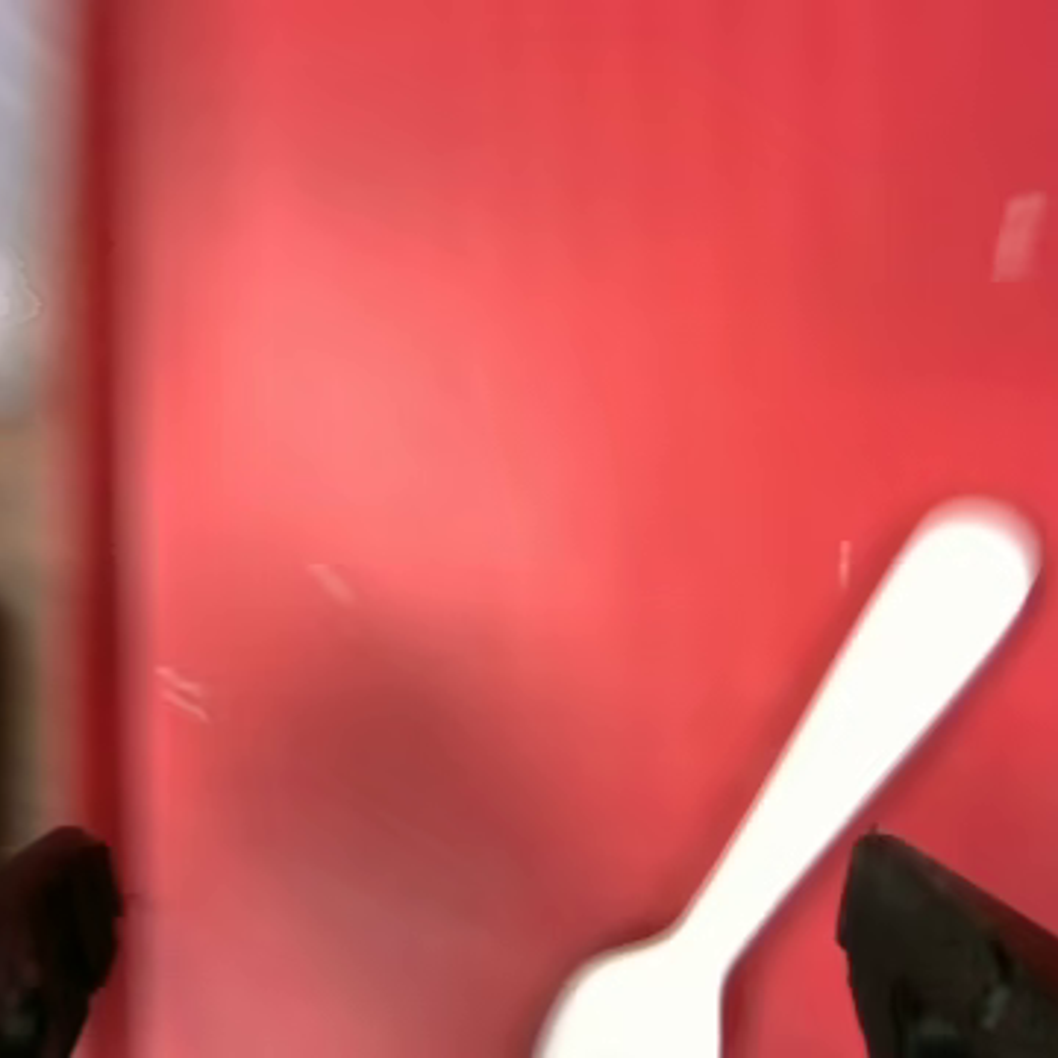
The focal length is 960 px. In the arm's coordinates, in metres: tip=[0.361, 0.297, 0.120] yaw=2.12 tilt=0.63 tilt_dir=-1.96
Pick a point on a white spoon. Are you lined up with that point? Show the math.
White spoon: pixel (642, 1000)
Where the gripper would land if lowered straight down: (696, 726)
Error right in the picture ~ -0.011 m
Error up in the picture ~ -0.058 m
Picture right, in the arm's axes = (cos(yaw), sin(yaw)) = (cos(2.12), sin(2.12)) = (-0.522, 0.853)
Picture up, in the arm's axes = (-sin(yaw), cos(yaw)) = (-0.853, -0.522)
Move = error right * picture right + error up * picture up = -0.011 * (-0.522, 0.853) + (-0.058) * (-0.853, -0.522) = (0.055, 0.021) m
Goal = tip + move = (0.361, 0.297) + (0.055, 0.021) = (0.416, 0.318) m
Distance to move = sqrt(0.055**2 + 0.021**2) = 0.059 m
Lined up (within 0.02 m)? 0.059 >= 0.02, so no
